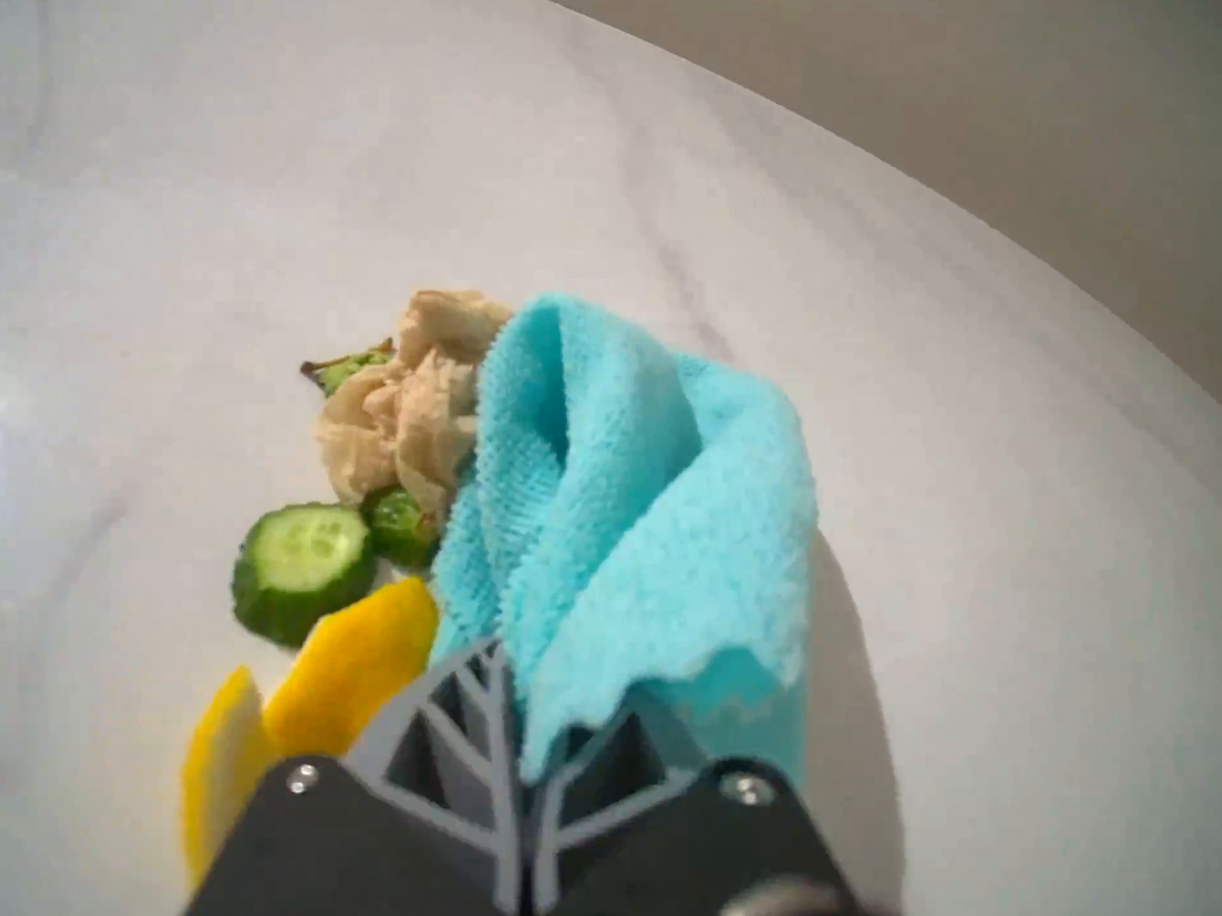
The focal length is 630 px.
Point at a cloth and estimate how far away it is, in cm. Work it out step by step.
Location: (620, 506)
Opposite edges: (446, 532), (810, 554)
Apparent size = √((810 - 446)² + (554 - 532)²) = 365 px
Actual size ≈ 6.4 cm
Depth = focal length · actual size / apparent size = 630 · 6.4 / 365 = 11.0 cm
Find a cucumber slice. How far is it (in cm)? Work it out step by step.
Location: (302, 561)
Opposite edges: (235, 617), (364, 516)
Apparent size = √((364 - 235)² + (617 - 516)²) = 164 px
Actual size ≈ 3.1 cm
Depth = focal length · actual size / apparent size = 630 · 3.1 / 164 = 11.9 cm
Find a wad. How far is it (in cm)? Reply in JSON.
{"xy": [405, 409], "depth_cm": 12.8}
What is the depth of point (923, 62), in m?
0.656
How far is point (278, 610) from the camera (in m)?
0.109
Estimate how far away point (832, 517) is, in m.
0.181
